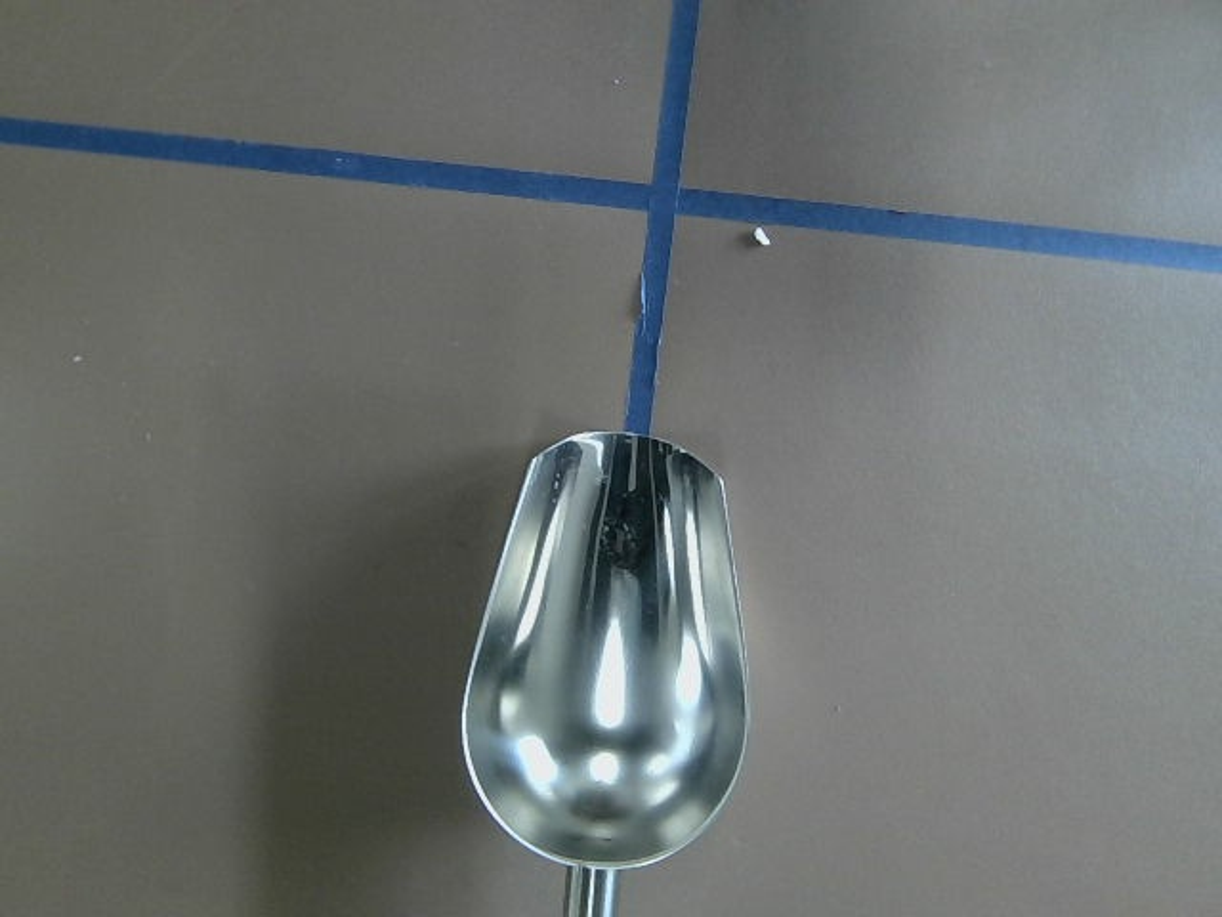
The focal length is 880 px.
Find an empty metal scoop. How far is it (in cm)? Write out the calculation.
Position in the image: (606, 658)
Opposite edges: (584, 866), (645, 437)
Span in the image = √((645 − 584)² + (866 − 437)²) = 433 px
Actual span ≈ 15.1 cm
Depth = focal length × actual span ÷ span in the image = 880 × 15.1 ÷ 433 = 30.7 cm
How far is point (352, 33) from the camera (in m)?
0.329
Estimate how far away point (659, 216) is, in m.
0.331
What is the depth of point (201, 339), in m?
0.334
